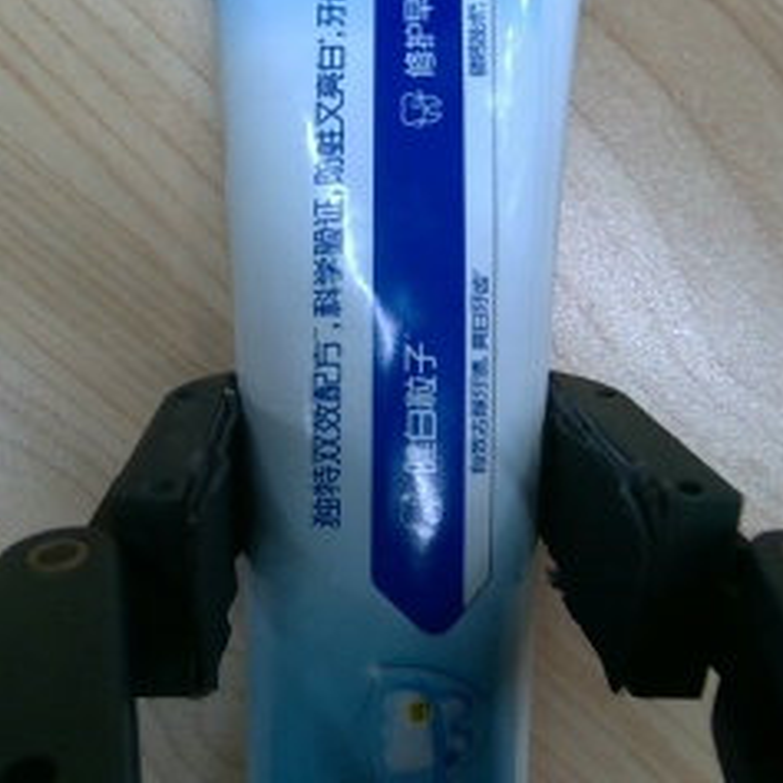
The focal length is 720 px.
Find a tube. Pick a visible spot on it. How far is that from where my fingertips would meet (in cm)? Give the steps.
Where the fingertips would meet: pixel (382, 441), depth ≈ 11.2 cm
Tube: pixel (398, 87), depth ≈ 7.5 cm
Forward = object depth - fingertip depth = 7.5 - 11.2 = -3.7 cm
Right of the fingertips ≈ -0.1 cm
Down from the fingertips ≈ -4.0 cm
Straight-line distance = √(forward² + right² + down²) = √((-3.7)² + (-0.1)² + (-4.0)²) = 5.4 cm
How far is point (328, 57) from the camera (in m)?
0.075
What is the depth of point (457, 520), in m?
0.079
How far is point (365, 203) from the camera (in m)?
0.076
